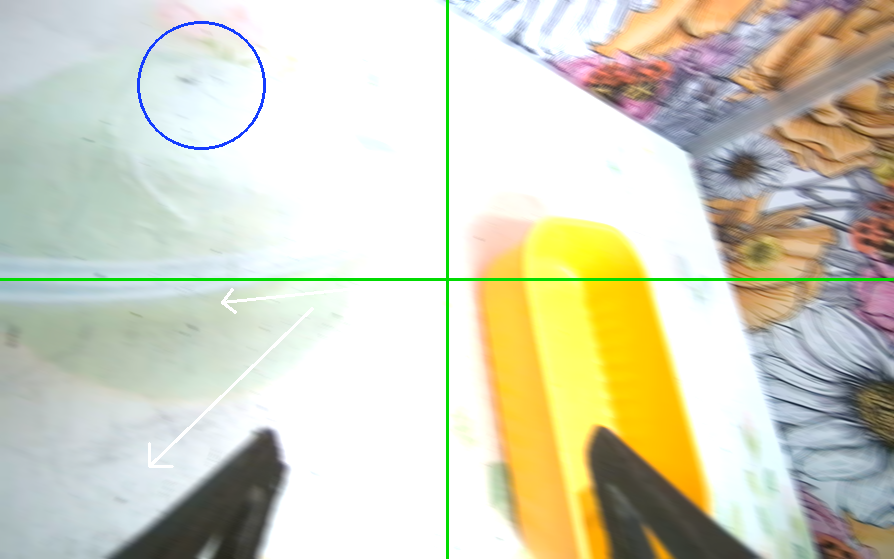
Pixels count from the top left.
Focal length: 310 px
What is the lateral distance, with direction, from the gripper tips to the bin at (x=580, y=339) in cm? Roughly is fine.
right by 15 cm
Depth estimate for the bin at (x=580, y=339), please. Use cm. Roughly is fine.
approximately 32 cm
